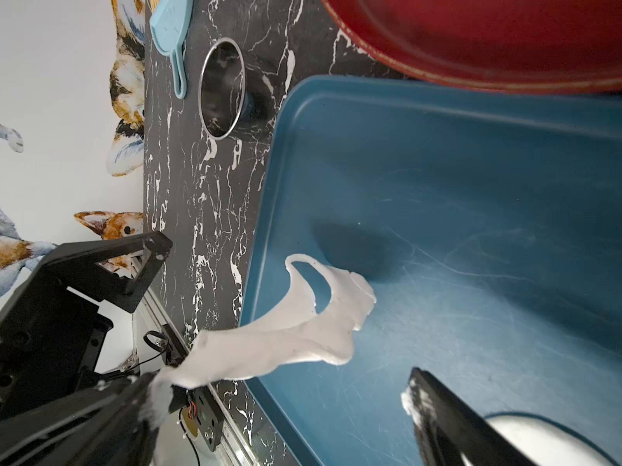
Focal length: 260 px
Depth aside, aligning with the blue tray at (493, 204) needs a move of 10 cm to the right and 5 cm up.
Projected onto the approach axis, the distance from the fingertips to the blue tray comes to 5 cm.
